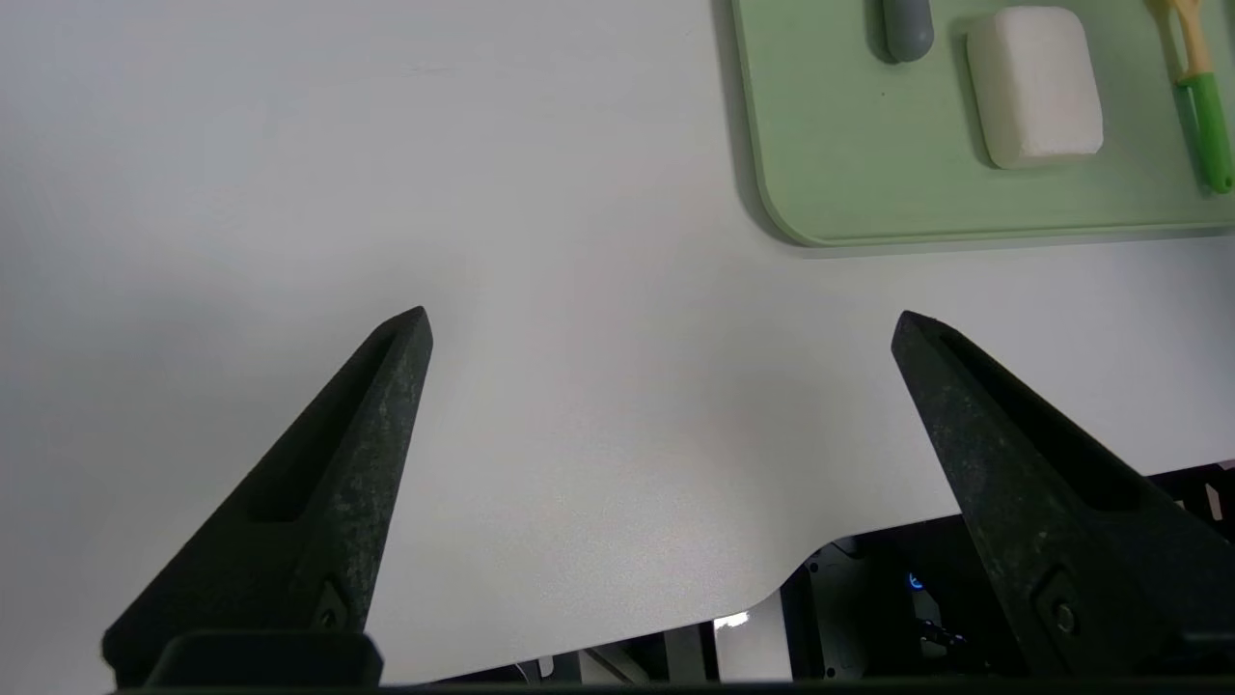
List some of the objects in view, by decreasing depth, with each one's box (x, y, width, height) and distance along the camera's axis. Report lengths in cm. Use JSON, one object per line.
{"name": "white block", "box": [967, 7, 136, 162], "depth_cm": 33.0}
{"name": "green tray", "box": [734, 0, 501, 246], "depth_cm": 32.7}

